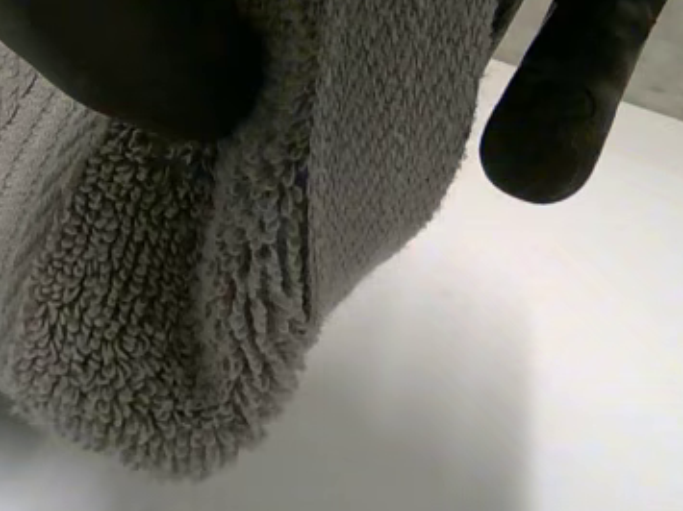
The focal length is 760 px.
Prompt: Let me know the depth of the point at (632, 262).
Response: approximately 34.8 cm

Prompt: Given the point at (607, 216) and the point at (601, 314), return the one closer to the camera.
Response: the point at (601, 314)

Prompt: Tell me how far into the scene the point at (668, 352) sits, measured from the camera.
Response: approximately 29.1 cm

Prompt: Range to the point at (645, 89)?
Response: approximately 63.0 cm

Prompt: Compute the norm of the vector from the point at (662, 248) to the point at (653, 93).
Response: approximately 30.6 cm

